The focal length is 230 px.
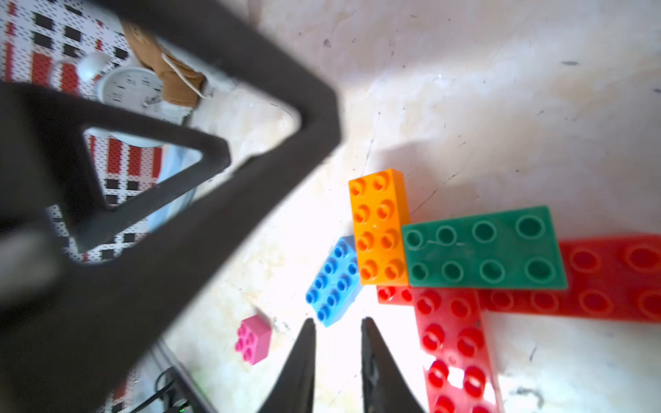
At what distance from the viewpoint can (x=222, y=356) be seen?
31.1 centimetres

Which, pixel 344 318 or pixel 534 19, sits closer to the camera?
pixel 534 19

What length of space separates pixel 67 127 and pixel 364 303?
0.635 ft

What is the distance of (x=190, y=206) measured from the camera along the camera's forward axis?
4.3 cm

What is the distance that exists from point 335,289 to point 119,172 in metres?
0.58

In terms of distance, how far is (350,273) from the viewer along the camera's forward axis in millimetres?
167

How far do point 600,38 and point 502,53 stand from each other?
0.130 feet

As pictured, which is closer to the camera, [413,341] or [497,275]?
[497,275]

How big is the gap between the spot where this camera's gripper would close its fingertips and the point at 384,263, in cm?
5.2

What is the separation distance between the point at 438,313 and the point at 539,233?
55 mm

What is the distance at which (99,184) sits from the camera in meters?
0.11

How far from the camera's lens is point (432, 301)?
4.51 inches

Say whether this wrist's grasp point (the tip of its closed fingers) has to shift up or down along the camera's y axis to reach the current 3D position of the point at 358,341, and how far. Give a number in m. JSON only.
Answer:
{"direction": "down", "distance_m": 0.054}

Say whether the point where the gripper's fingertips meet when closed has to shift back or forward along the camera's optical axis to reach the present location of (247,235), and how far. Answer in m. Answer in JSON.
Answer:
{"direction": "back", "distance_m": 0.049}

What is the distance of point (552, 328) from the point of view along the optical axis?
0.391 ft

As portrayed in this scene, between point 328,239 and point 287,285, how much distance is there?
71 millimetres

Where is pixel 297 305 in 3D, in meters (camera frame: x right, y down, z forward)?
(-0.035, 0.094, 0.230)

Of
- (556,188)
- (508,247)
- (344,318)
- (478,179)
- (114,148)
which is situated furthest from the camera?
(114,148)

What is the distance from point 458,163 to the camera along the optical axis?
0.15 meters

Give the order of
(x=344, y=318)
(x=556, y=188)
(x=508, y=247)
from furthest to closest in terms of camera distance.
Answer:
(x=344, y=318), (x=556, y=188), (x=508, y=247)

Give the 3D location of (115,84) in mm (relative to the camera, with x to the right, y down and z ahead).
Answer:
(-316, -161, 335)

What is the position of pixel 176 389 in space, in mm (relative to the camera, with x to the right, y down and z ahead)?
(-248, 275, 366)

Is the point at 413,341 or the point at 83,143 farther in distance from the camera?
the point at 413,341

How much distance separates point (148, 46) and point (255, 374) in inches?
16.77

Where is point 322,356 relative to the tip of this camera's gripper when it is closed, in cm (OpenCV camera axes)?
(-0.9, 7.8, 11.3)

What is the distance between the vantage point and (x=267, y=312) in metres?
0.26

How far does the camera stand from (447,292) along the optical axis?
4.51 inches
